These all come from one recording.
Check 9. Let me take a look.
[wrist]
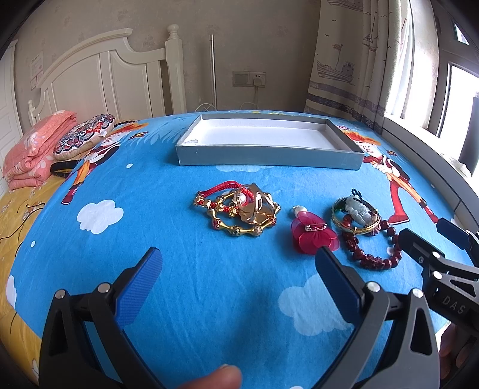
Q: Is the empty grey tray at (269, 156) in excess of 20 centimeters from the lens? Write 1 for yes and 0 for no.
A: 1
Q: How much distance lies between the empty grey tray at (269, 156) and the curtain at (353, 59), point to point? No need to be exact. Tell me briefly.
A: About 68 centimeters.
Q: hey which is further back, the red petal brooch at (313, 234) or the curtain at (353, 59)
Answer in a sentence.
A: That's the curtain.
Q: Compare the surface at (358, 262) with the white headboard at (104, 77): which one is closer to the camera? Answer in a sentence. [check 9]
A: It looks like the surface at (358, 262) is nearer.
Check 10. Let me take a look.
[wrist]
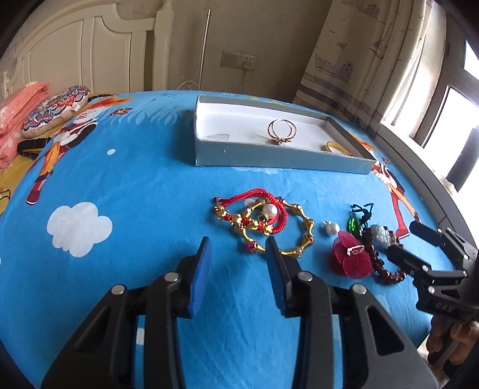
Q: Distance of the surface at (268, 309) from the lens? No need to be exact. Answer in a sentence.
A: Its depth is about 11 centimeters.
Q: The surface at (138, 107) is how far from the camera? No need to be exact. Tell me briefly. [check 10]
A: 29 centimeters from the camera.
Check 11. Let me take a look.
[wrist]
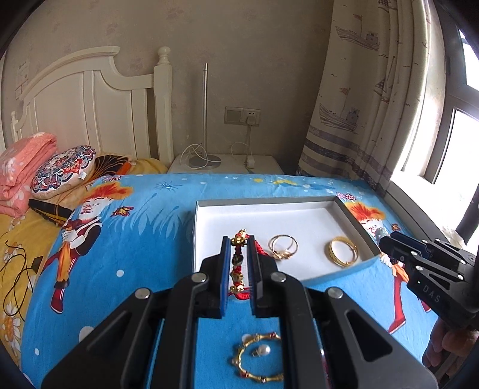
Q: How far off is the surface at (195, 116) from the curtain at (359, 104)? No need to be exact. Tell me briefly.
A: Just about 73 centimeters.
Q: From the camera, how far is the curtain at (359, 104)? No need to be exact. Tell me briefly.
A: Around 52 centimeters.
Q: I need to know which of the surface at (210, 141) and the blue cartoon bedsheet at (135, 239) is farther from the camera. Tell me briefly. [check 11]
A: The surface at (210, 141), by depth.
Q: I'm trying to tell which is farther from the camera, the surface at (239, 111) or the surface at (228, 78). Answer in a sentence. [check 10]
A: It's the surface at (228, 78).
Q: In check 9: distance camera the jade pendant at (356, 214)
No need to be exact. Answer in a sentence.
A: It's about 16 centimeters away.
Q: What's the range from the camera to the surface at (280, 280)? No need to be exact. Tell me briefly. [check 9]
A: 14 centimeters or so.
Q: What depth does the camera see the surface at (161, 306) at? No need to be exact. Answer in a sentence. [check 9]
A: The depth is 12 centimeters.
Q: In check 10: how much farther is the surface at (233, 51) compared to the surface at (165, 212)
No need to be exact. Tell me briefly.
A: Around 54 centimeters deeper.
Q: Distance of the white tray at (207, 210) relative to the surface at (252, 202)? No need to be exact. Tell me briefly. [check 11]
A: Straight line: 8 centimeters.
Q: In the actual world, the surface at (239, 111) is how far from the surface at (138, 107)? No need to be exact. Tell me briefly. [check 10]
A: Best guess: 20 centimeters.
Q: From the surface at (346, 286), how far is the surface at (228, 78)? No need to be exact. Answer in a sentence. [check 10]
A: It comes to 96 centimeters.
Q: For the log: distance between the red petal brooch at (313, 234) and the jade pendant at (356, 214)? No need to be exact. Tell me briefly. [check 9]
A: Close to 6 centimeters.
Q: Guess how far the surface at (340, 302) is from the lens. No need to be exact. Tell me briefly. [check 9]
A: Somewhere near 7 centimeters.
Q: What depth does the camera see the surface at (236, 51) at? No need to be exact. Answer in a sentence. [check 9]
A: It's roughly 73 centimeters from the lens.
